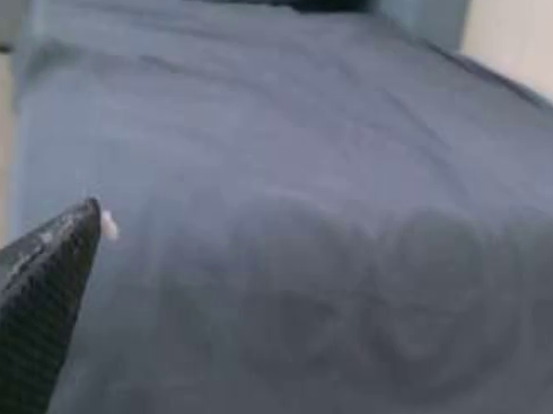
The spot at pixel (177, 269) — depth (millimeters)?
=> 380 millimetres
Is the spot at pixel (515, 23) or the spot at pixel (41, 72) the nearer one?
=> the spot at pixel (41, 72)
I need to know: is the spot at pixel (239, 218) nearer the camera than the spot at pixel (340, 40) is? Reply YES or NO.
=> YES
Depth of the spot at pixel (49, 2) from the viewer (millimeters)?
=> 721 millimetres
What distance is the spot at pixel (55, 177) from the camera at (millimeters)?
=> 379 millimetres
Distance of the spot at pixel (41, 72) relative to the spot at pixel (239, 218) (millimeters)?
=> 244 millimetres
